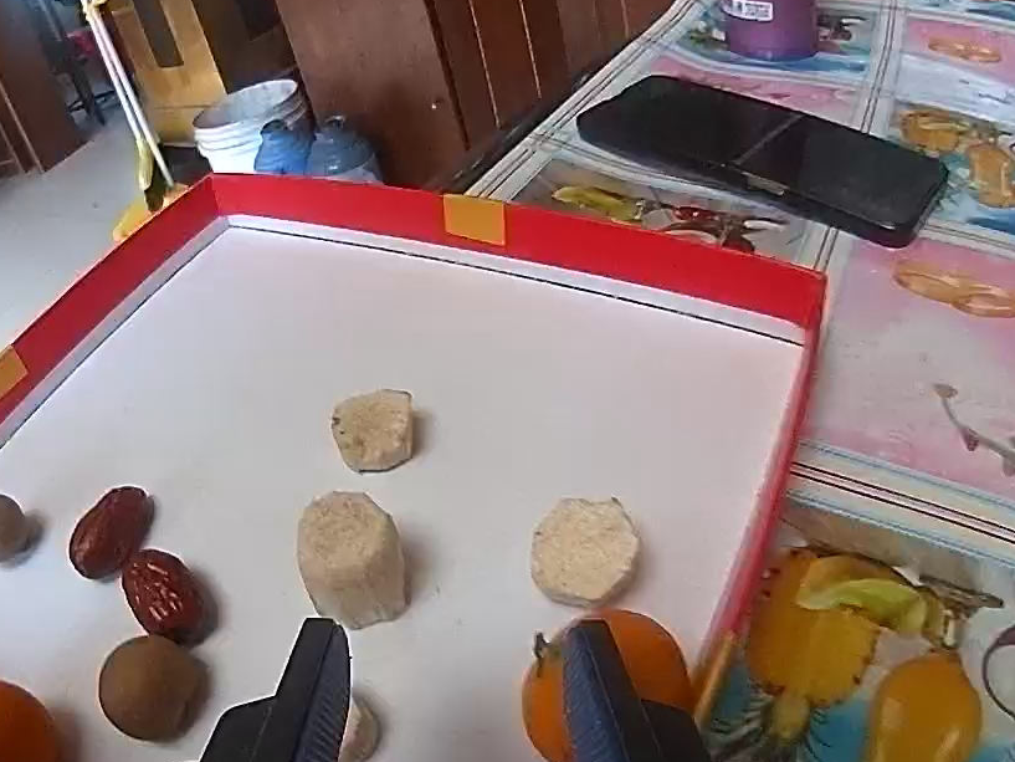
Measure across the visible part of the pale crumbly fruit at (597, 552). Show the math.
Physical size ≈ 2.5 cm
Edges: (532, 552), (640, 552)
Size in the image = 640 − 532 = 108 px
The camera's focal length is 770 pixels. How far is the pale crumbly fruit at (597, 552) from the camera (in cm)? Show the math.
Distance from the camera = focal length × physical size / size in the image = 770 × 2.5 / 108 = 17.8 cm
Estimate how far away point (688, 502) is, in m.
0.195
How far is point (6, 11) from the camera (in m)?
2.655
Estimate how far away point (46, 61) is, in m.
2.936
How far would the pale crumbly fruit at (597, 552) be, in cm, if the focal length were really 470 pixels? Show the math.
Distance from the camera = focal length × physical size / size in the image = 470 × 2.5 / 108 = 10.9 cm
